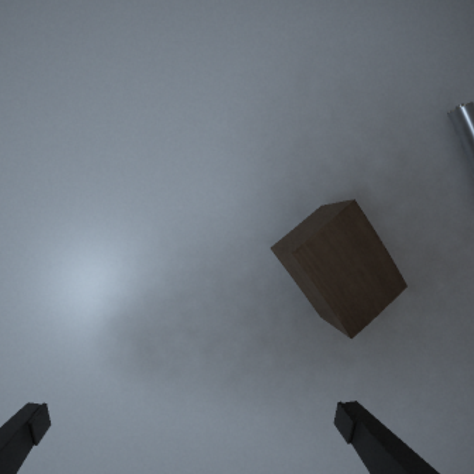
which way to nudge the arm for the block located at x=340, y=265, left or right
right
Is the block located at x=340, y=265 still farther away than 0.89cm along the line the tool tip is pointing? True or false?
true
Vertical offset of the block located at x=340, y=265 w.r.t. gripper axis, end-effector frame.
up 5.4cm
